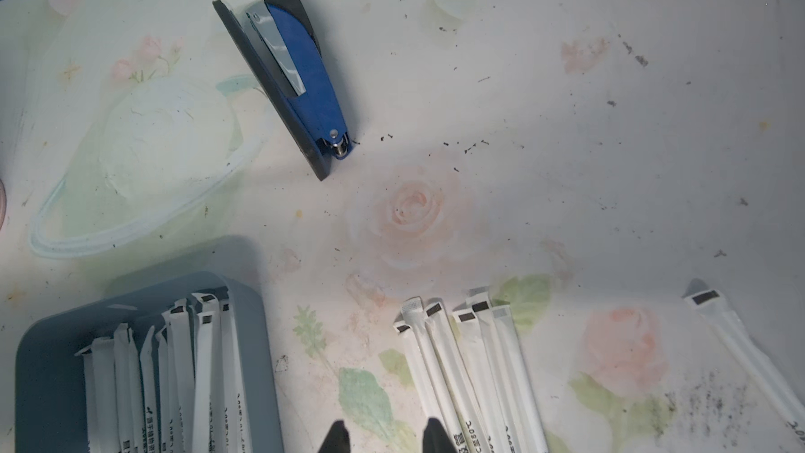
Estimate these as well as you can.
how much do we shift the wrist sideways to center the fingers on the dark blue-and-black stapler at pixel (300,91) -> From here, 2.3 in to the left.
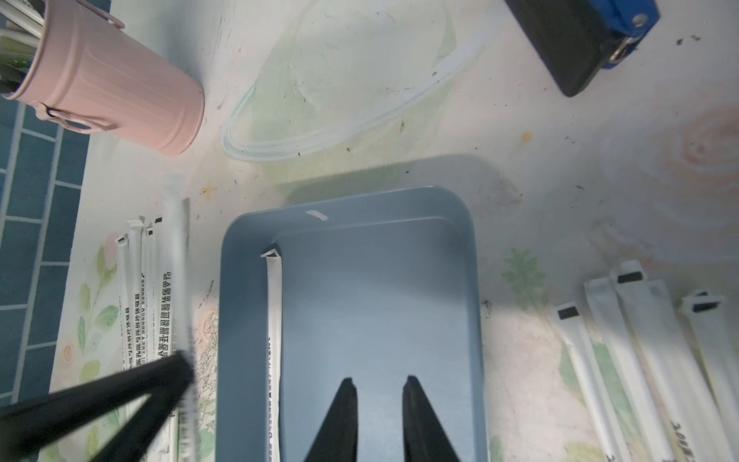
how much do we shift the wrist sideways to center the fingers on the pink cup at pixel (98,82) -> From here, 9.1 in to the left.
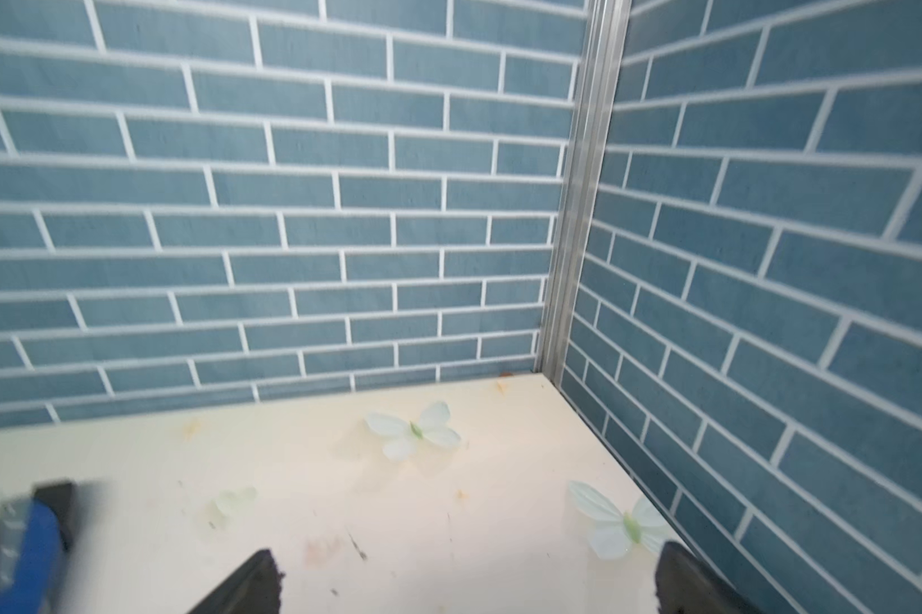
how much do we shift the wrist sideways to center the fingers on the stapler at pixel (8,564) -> From here, 12.3 in to the left.
